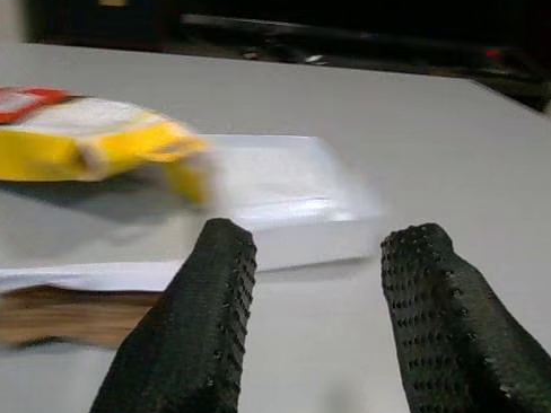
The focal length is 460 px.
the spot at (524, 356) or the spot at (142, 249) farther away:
The spot at (142, 249).
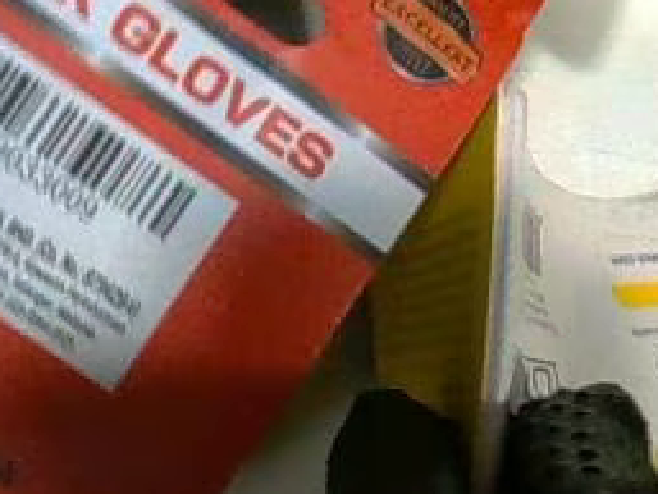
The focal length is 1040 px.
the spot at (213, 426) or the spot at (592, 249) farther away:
The spot at (592, 249).
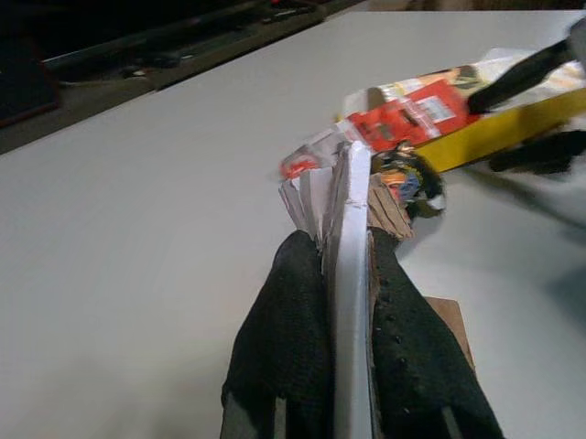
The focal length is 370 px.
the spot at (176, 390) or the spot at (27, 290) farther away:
The spot at (27, 290).
